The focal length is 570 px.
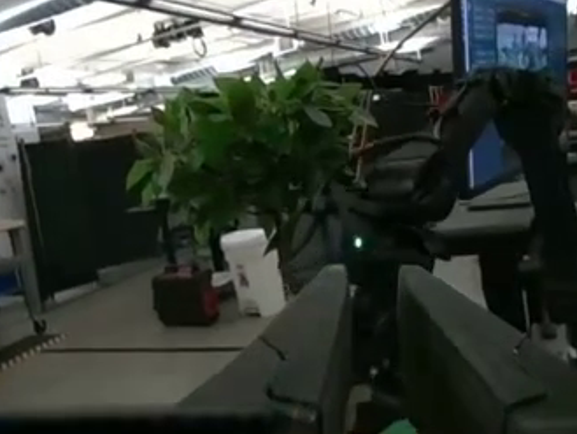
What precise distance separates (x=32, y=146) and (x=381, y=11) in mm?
3370

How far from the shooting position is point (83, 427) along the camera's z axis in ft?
0.121

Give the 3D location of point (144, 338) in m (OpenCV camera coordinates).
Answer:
(-1.008, 0.851, 4.122)

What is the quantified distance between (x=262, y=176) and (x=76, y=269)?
17.247ft

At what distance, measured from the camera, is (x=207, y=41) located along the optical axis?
5.229 m

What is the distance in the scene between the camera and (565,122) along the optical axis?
63.7cm

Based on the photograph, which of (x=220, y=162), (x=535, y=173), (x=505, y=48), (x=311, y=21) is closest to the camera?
(x=220, y=162)

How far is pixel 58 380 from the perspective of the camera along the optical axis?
3631mm

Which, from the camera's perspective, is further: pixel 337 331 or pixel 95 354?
pixel 95 354

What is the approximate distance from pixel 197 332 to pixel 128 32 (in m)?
2.911

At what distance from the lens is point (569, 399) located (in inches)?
2.28

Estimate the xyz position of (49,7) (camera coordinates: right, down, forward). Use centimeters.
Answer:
(-202.8, -178.3, 487.0)

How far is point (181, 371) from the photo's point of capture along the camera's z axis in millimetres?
3396

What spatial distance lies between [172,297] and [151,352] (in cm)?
56.8

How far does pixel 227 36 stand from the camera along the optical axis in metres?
5.207

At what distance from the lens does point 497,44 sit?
1098 mm

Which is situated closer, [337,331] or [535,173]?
[337,331]

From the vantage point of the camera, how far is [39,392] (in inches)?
137.19

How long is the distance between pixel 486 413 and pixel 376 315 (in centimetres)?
41.2

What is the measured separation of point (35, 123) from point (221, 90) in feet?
17.918

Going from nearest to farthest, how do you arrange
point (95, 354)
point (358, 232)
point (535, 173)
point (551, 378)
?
point (551, 378) → point (358, 232) → point (535, 173) → point (95, 354)

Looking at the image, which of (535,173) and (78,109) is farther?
(78,109)

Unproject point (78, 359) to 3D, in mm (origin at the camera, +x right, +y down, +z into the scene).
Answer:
(-1403, 948, 3933)
